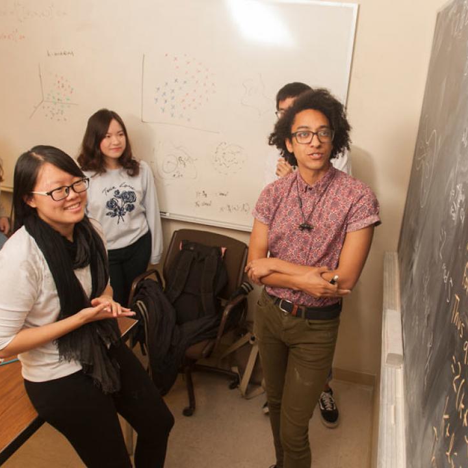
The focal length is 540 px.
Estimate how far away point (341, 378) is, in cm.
260.5
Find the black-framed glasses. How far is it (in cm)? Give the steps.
Position in the image: (65, 190)
Endpoints: (34, 194), (88, 184)
Size in the image = sqrt((88 - 34)**2 + (194 - 184)**2) = 55 px
Physical size ~ 14.5 cm
Depth = focal length * physical size / size in the image = 540 * 14.5 / 55 = 142.4 cm
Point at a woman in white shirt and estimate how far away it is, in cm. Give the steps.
Position in the image: (71, 318)
Endpoints: (19, 158), (116, 465)
Size in the image = sqrt((116 - 19)**2 + (465 - 158)**2) = 322 px
Physical size ~ 87.0 cm
Depth = focal length * physical size / size in the image = 540 * 87.0 / 322 = 145.9 cm
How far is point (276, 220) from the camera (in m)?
1.676
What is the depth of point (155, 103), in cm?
253.4
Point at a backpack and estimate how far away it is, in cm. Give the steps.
Position in the image: (195, 281)
Endpoints: (189, 320), (202, 244)
Size in the image = sqrt((202 - 189)**2 + (320 - 244)**2) = 77 px
Physical size ~ 35.3 cm
Depth = focal length * physical size / size in the image = 540 * 35.3 / 77 = 247.6 cm
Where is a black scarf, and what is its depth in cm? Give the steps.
Position in the image: (77, 299)
Endpoints: (37, 215), (106, 393)
Size in the image = sqrt((106 - 37)**2 + (393 - 215)**2) = 191 px
Physical size ~ 52.7 cm
Depth = focal length * physical size / size in the image = 540 * 52.7 / 191 = 149.0 cm
